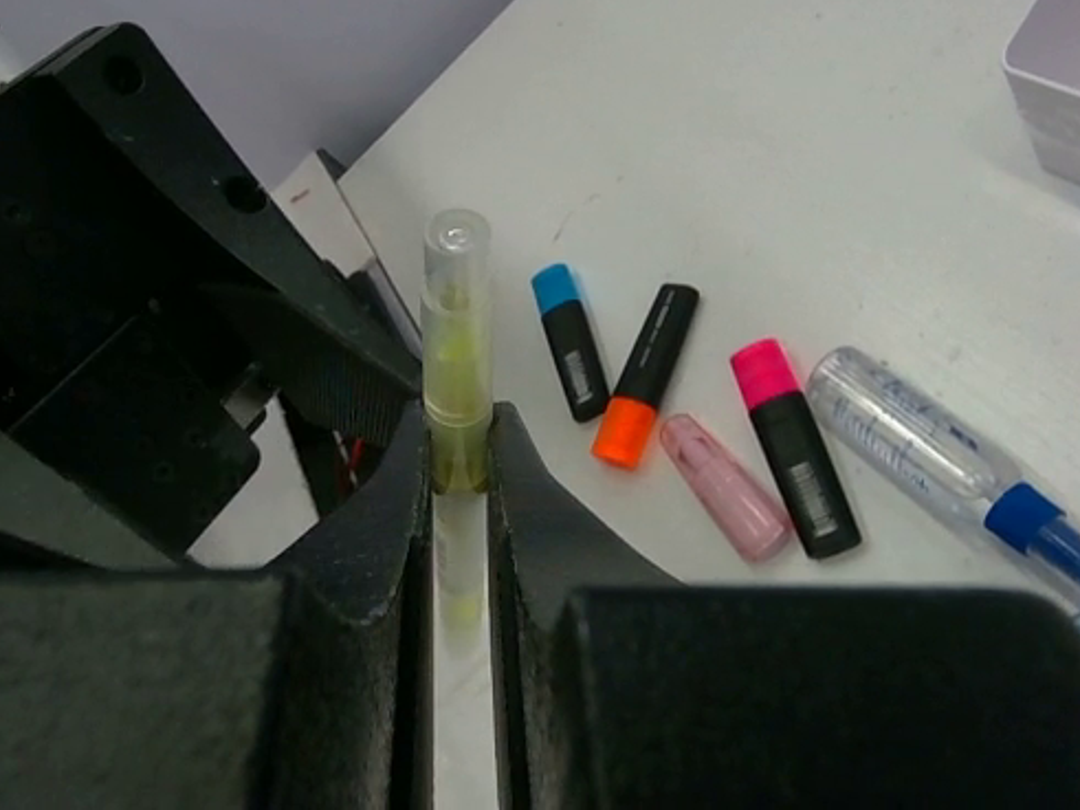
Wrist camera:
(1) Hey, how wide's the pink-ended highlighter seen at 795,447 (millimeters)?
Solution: Approx. 25 millimeters
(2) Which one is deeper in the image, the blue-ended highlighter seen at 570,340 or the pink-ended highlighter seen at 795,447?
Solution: The blue-ended highlighter
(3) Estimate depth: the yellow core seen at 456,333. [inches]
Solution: Approx. 4.2 inches
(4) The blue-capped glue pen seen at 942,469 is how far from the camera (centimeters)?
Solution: Approx. 33.5 centimeters
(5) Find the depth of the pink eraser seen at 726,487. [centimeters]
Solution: Approx. 39.8 centimeters
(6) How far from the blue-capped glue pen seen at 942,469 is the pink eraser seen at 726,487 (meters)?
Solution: Approx. 0.094 meters
